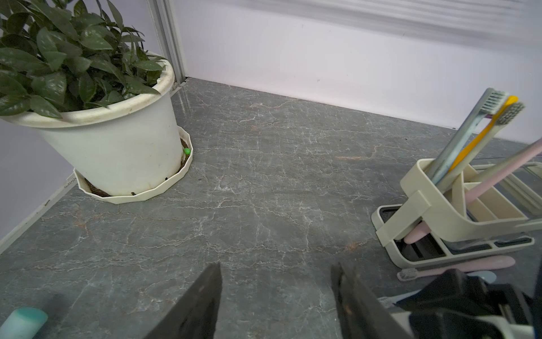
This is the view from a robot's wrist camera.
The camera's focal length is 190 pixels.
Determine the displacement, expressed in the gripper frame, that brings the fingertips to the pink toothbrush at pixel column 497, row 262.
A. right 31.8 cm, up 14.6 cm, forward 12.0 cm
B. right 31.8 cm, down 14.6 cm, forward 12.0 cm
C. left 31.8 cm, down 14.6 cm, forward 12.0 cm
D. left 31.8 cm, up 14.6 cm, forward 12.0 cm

B

